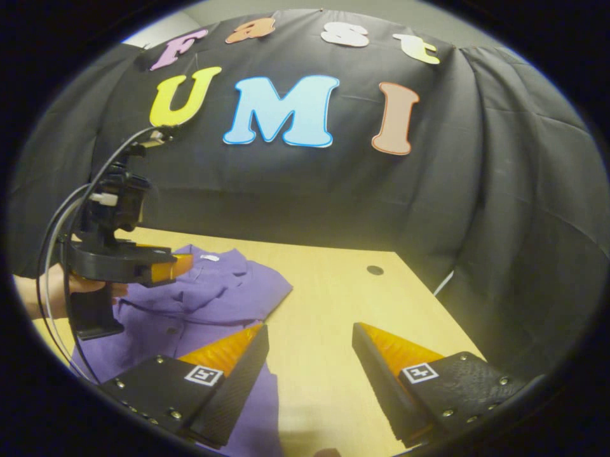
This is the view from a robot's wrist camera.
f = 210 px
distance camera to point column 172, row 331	10 inches.
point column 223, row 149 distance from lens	23 inches.
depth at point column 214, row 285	14 inches.
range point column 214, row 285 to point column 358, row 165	22 inches.
